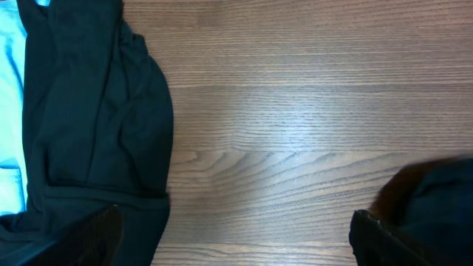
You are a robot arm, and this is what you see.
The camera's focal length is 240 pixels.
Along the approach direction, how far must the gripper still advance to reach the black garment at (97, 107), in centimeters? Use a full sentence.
Moving straight along its axis, the tool tip reaches the level of the black garment at (97, 107) after 20.6 cm.
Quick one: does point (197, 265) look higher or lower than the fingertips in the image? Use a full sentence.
Point (197, 265) is lower in the image.
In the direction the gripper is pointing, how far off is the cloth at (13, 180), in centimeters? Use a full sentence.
To be level with the cloth at (13, 180), the gripper must still advance 17.7 cm.
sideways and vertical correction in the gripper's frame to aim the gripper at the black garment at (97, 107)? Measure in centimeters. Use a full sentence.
To center the black garment at (97, 107) on the tool axis, the gripper moves 17.1 cm to the left and 2.8 cm down.
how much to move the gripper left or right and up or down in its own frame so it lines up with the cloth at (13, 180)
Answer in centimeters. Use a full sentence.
Aligning the claw with the cloth at (13, 180) in the gripper's frame takes 28.8 cm to the left and 11.7 cm down.
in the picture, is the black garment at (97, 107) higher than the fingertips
Yes.
